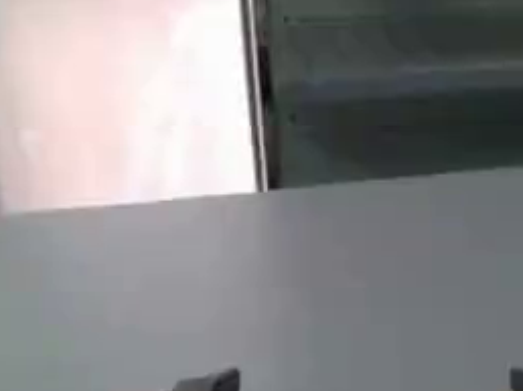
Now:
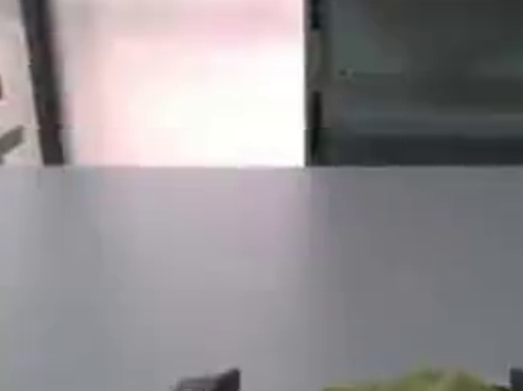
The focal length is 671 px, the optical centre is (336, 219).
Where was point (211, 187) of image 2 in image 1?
[148, 249]
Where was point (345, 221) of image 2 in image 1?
[355, 309]
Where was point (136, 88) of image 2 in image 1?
[45, 46]
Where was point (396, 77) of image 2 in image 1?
[349, 19]
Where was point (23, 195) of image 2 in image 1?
out of view
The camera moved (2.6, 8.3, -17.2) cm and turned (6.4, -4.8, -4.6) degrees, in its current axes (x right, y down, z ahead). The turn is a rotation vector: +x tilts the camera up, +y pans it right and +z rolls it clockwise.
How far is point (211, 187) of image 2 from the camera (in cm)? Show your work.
Same point in image 1: (148, 249)
Lens distortion: small
Without the rotation = (148, 249) rotated by (-6.4, 4.8, 4.6) degrees = (201, 311)
Disparity in y = 311 - 187 = 124 px
Pixels from centre = 311 - 219 = 92 px
Depth = (focal length · move down - pixels from centre · move ahead) / disparity = (671 · 8.3 - 92 · (-17.2)) / 124 = (5569.3 - (-1582.4)) / 124 = 7151.7 / 124 = 57.7 cm
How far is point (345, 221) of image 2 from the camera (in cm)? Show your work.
Same point in image 1: (355, 309)
Lens distortion: small
Without the rotation = (355, 309) rotated by (-6.4, 4.8, 4.6) degrees = (402, 391)
Disparity in y = 391 - 221 = 170 px
Pixels from centre = 391 - 219 = 172 px
Depth = (focal length · move down - pixels from centre · move ahead) / disparity = (671 · 8.3 - 172 · (-17.2)) / 170 = (5569.3 - (-2958.4)) / 170 = 8527.7 / 170 = 50.2 cm
